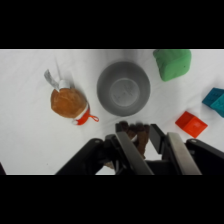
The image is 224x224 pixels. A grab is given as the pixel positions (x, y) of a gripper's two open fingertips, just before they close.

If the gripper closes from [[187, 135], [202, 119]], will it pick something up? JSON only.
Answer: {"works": true}

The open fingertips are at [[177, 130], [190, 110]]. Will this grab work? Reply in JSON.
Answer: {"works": true}

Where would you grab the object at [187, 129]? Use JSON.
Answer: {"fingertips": [[180, 132], [200, 116]]}

